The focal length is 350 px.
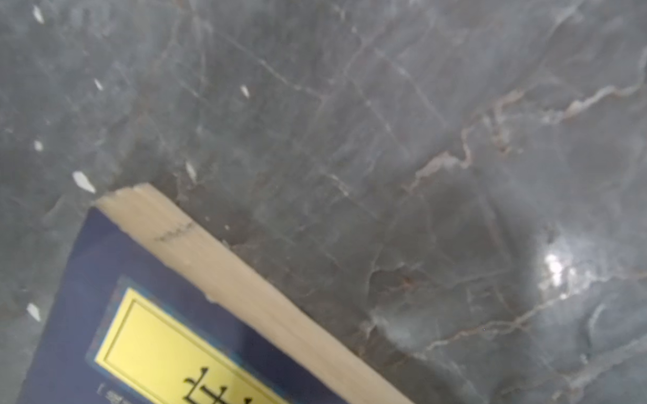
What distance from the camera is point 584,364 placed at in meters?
0.079

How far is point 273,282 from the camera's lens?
97 mm

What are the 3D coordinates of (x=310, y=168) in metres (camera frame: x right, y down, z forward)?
(-0.003, -0.007, 0.087)

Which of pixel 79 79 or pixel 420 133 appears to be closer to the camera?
pixel 420 133

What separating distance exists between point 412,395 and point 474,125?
2.75 inches

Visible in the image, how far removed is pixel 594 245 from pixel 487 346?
1.35 inches

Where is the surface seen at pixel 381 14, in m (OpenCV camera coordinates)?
(0.013, -0.036, 0.076)

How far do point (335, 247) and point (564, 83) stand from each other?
0.061 meters

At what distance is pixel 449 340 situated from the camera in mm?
87

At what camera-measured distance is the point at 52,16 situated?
97 mm

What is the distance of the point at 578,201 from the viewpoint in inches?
2.82

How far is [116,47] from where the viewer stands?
0.309 feet

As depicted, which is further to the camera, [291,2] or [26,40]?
[26,40]

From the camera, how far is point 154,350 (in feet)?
0.296

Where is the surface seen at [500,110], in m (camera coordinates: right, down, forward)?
(0.038, -0.018, 0.073)

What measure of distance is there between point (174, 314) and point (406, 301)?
2.23 inches

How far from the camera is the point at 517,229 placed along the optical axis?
0.077 metres

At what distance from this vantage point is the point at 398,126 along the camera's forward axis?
0.261ft

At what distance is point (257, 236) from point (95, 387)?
0.057 m

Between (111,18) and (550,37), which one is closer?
(550,37)

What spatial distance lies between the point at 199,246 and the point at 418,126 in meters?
0.061
